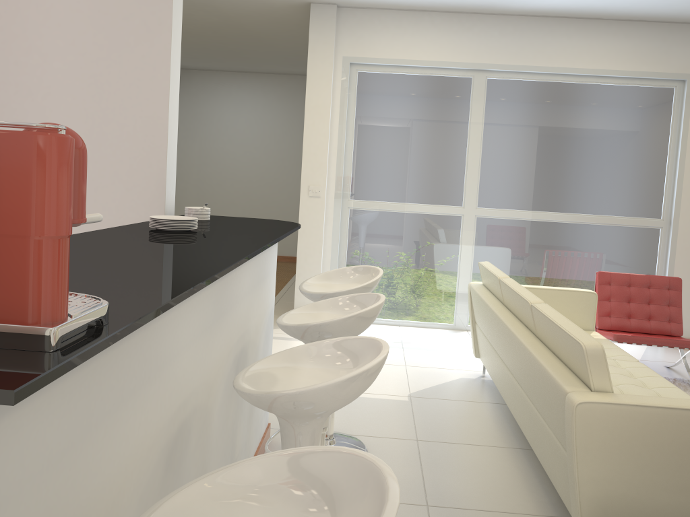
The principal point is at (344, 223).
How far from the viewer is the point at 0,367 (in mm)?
780

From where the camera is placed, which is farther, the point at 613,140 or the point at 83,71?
the point at 613,140

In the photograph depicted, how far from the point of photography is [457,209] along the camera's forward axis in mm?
6071

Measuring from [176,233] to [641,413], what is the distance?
1.94 meters

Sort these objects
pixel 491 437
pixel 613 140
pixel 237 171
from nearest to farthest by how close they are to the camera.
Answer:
pixel 491 437, pixel 613 140, pixel 237 171

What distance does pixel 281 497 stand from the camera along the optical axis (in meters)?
1.09

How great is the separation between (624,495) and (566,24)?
4.84 metres

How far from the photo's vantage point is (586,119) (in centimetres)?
595

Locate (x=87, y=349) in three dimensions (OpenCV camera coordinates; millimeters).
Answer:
(-382, 187, 885)

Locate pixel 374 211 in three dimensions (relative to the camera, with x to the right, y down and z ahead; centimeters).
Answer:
(31, -13, 613)

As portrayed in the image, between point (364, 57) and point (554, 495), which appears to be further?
point (364, 57)

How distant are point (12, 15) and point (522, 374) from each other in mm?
3314

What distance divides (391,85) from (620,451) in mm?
4497

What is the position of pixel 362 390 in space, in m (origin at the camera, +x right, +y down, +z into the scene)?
(0.05, 0.45, 1.61)

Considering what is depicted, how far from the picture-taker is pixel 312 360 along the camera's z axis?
1.89m

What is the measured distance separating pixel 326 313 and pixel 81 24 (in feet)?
6.82

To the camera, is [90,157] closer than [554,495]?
No

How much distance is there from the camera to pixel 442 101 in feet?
19.7

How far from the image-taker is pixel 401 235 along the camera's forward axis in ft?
20.1

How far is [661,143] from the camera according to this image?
593 centimetres

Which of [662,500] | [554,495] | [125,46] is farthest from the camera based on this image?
[125,46]

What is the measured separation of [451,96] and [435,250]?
156 cm

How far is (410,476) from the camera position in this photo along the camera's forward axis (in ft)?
9.92
